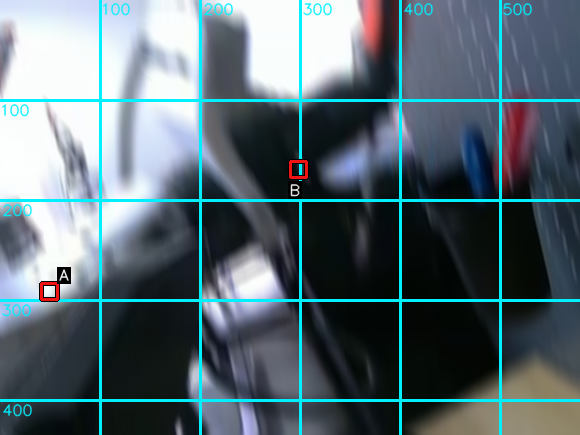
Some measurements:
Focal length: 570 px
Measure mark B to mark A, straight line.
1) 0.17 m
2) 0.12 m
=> 2) 0.12 m
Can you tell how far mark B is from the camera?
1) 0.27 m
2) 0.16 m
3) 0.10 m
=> 1) 0.27 m
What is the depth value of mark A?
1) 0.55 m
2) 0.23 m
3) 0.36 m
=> 2) 0.23 m
